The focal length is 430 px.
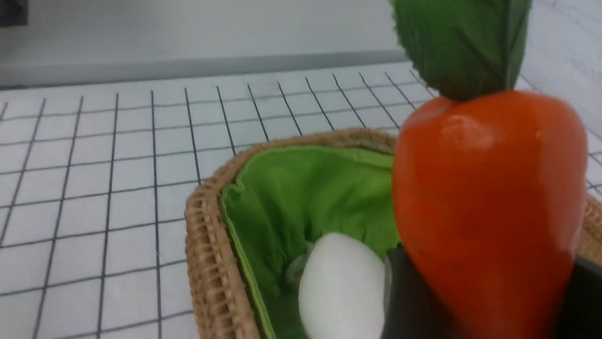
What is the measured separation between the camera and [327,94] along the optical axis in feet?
1.850

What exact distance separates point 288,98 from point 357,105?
89 mm

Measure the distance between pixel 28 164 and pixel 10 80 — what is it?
221mm

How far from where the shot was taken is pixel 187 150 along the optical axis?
0.458 meters

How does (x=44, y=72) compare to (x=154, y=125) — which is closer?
(x=154, y=125)

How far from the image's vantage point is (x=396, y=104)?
554 mm

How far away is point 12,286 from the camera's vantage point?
1.056 feet

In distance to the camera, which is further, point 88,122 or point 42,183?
point 88,122

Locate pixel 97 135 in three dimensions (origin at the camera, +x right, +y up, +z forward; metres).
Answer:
(-0.232, 0.045, 0.468)

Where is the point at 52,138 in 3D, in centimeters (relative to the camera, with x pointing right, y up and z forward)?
(-27.5, 4.1, 45.9)

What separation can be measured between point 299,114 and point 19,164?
300 mm

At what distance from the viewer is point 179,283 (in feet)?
1.090

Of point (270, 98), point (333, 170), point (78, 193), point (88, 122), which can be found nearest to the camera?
point (333, 170)

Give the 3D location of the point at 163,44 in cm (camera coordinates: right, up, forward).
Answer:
(-20.3, 18.4, 59.4)

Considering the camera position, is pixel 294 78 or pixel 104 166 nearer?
pixel 104 166

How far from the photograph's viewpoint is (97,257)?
0.346 m

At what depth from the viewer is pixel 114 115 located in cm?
49.7

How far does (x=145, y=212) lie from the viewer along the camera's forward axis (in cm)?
38.7

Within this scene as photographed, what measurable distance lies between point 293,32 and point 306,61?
4.6cm

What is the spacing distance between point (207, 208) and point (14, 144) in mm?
336

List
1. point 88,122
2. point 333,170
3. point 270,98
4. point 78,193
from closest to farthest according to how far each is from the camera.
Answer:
point 333,170 < point 78,193 < point 88,122 < point 270,98

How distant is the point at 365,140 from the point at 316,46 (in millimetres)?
403

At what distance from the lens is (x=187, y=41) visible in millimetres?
600
